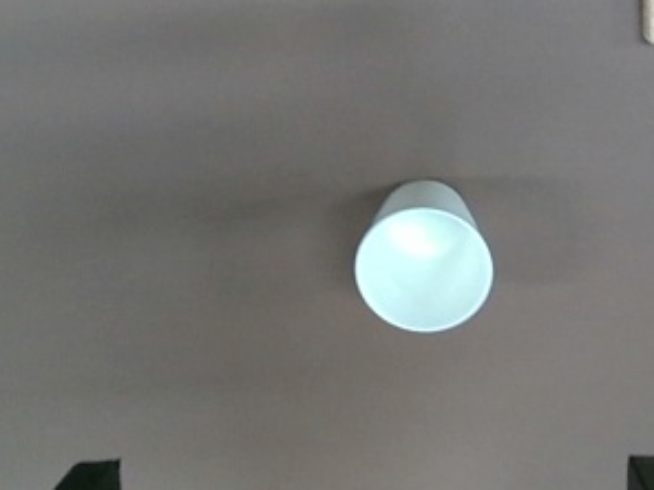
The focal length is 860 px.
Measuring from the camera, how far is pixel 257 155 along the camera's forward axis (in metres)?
0.56

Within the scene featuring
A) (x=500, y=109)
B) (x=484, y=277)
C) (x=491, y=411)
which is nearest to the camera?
(x=484, y=277)

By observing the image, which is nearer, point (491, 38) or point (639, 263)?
point (491, 38)

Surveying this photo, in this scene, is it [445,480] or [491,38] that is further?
[445,480]

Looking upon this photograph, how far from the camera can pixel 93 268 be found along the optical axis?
0.60 meters

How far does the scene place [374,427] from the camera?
625 millimetres

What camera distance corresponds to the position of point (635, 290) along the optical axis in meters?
0.56

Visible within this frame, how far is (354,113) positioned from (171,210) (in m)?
0.14

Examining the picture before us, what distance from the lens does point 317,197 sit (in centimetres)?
56.4

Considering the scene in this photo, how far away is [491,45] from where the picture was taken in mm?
513

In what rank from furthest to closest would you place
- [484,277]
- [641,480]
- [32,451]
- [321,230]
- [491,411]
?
[32,451]
[491,411]
[321,230]
[484,277]
[641,480]

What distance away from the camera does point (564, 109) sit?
522 mm

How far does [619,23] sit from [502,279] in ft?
0.61

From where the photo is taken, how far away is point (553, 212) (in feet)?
1.80

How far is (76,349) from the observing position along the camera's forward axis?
2.055 ft

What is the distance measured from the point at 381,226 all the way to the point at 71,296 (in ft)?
0.79

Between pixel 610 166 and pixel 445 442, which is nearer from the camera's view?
pixel 610 166

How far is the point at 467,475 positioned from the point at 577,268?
179mm

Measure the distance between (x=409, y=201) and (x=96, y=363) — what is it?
0.27 m

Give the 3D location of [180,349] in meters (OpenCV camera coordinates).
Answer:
(-0.099, 0.071, 0.618)

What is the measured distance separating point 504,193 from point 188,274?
0.22m

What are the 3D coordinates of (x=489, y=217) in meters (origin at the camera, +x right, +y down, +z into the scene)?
(0.107, -0.018, 0.556)

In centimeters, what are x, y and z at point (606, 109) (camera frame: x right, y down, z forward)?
(17.6, -8.5, 51.9)
